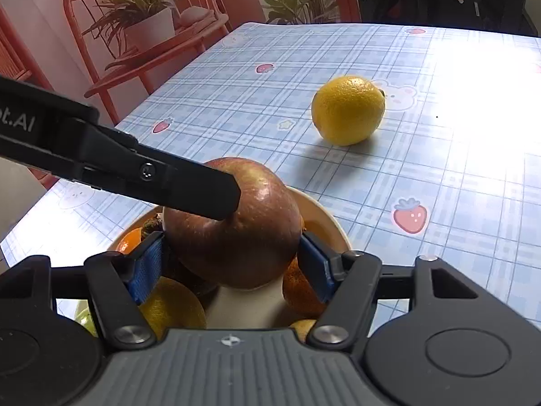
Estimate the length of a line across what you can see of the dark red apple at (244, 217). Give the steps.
True span ≈ 5.5 cm
Edges: (193, 272), (279, 180)
Apparent span = sqrt((279 - 193)^2 + (272 - 180)^2) = 126 px
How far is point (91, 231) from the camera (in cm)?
32.7
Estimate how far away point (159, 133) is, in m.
0.427
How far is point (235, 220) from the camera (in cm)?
13.1
